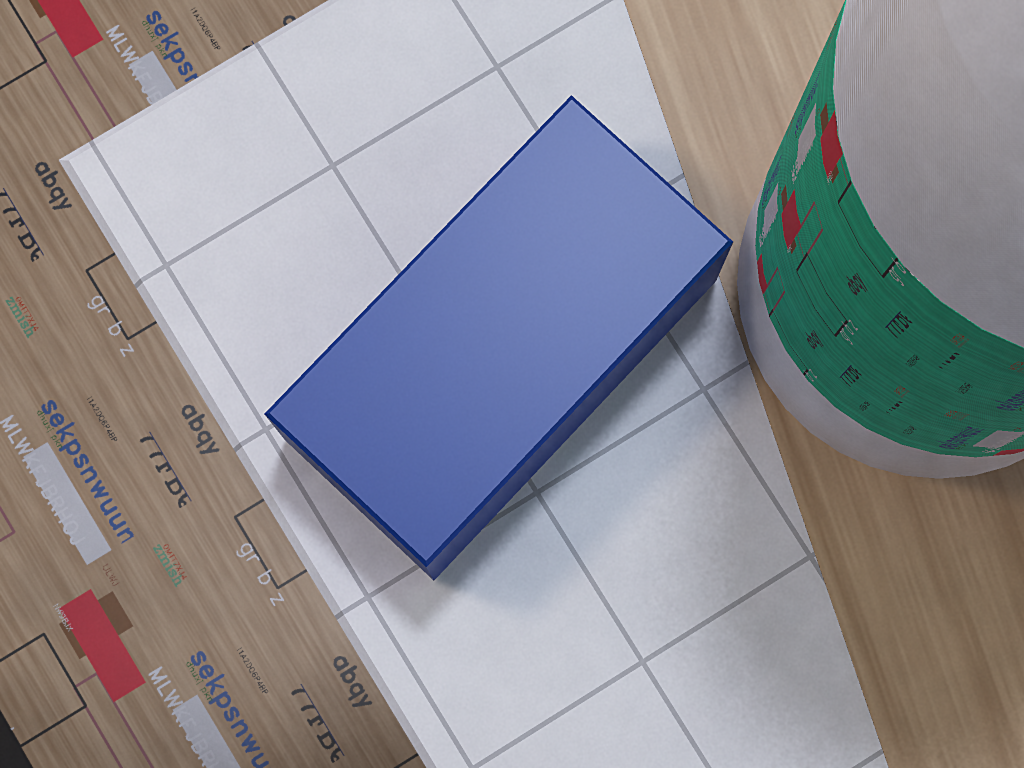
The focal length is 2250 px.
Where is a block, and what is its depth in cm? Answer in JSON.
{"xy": [501, 337], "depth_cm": 45.9}
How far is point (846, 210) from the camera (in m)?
0.360
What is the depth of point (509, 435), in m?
0.456
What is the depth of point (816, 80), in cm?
37.6
